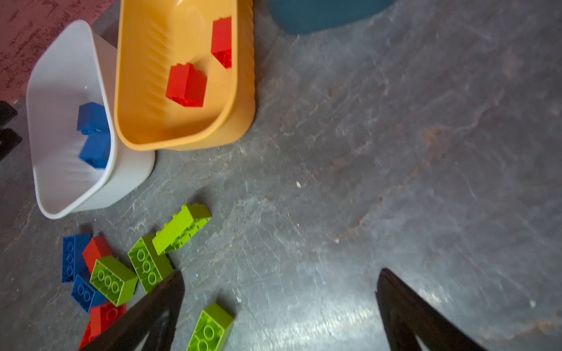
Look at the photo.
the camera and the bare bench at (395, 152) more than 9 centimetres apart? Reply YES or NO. YES
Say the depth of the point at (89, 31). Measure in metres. 0.268 metres
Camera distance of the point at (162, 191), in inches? 11.0 inches
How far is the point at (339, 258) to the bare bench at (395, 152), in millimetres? 109 millimetres
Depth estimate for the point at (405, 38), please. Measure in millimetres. 193 millimetres
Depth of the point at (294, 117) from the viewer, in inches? 8.8 inches
